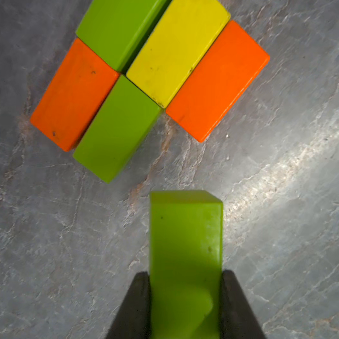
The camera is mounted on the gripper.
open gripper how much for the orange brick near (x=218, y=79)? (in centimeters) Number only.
2.9
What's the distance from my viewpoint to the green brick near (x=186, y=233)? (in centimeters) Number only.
7.9
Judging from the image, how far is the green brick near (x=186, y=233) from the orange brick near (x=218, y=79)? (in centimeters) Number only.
8.4
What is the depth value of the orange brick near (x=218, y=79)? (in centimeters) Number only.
12.3
